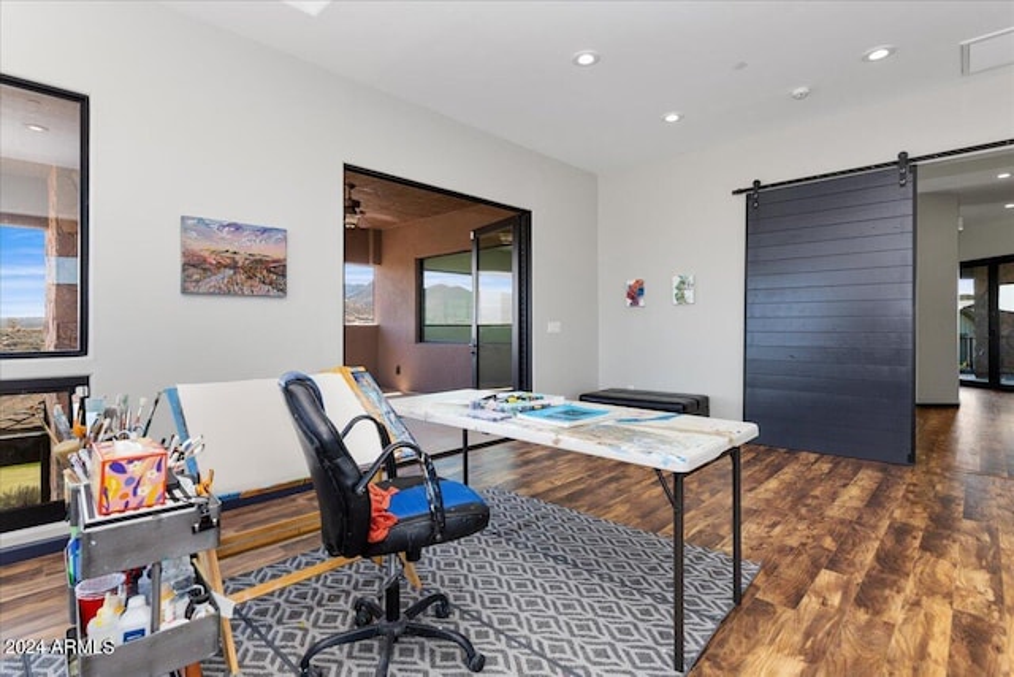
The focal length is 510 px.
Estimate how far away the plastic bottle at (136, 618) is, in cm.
132.0
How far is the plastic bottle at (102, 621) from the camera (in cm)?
130.3
